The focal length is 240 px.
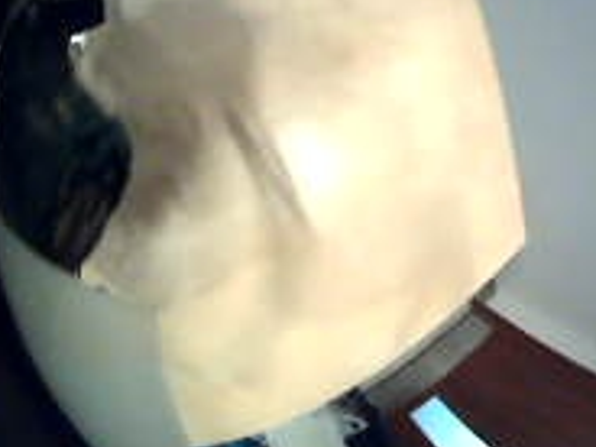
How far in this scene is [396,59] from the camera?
12.7 centimetres

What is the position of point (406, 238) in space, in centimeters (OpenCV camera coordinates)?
(8.0, 1.4, 17.8)

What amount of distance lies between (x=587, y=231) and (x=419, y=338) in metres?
0.78

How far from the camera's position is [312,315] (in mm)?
191

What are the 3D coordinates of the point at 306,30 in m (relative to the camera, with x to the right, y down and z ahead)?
(-0.006, -0.107, 0.118)

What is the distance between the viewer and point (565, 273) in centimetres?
58.9

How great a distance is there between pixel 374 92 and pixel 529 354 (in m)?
1.54

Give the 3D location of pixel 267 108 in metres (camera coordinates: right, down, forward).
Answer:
(-0.021, -0.062, 0.135)

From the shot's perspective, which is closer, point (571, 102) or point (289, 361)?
point (289, 361)

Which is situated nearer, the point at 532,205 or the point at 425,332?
the point at 425,332

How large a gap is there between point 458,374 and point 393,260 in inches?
57.17

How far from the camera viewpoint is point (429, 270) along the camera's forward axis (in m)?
0.20

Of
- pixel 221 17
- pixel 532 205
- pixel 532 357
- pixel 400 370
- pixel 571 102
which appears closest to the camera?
pixel 221 17

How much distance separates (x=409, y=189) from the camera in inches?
6.43

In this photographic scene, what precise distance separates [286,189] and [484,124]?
0.17 m

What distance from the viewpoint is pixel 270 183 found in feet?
0.50

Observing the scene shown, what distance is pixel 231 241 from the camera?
6.37 inches

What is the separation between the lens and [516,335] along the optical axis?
3.194ft

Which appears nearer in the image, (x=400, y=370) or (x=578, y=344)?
(x=578, y=344)

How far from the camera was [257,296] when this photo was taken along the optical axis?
0.18 m

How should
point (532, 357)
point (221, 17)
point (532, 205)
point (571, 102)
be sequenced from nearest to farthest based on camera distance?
point (221, 17) → point (571, 102) → point (532, 205) → point (532, 357)

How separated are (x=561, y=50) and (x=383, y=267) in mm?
653

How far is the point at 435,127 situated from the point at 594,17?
55.7 centimetres
